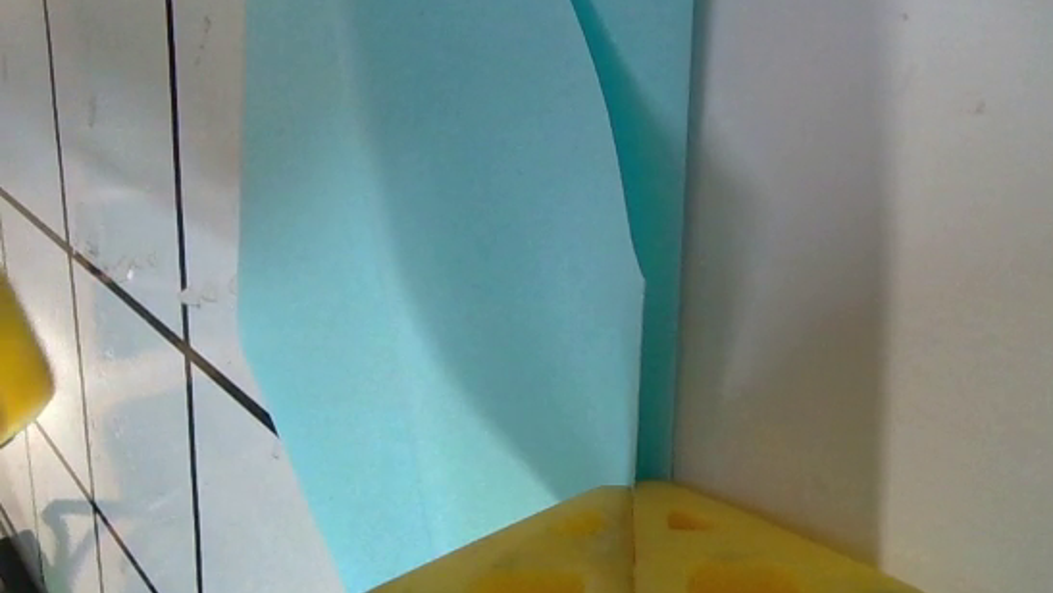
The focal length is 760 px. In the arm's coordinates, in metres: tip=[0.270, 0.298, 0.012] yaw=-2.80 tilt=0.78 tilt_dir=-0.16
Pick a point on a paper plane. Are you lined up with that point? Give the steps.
Paper plane: at (443, 201)
Where the gripper would land if it went straight down: (644, 520)
Gap right in the image ≈ -0.027 m
Gap up in the image ≈ 0.039 m
Image right, in the arm's axes = (cos(yaw), sin(yaw)) = (cos(-2.80), sin(-2.80)) = (-0.942, -0.335)
Image up, in the arm's axes = (-sin(yaw), cos(yaw)) = (0.335, -0.942)
Move = gap right × image right + gap up × image up = -0.027 × (-0.942, -0.335) + 0.039 × (0.335, -0.942) = (0.038, -0.028) m
Goal = tip + move = (0.270, 0.298) + (0.038, -0.028) = (0.308, 0.270) m
Distance to move = √(0.038² + (-0.028)²) = 0.047 m
Lined up (within 0.02 m)? 0.047 ≥ 0.02, so no
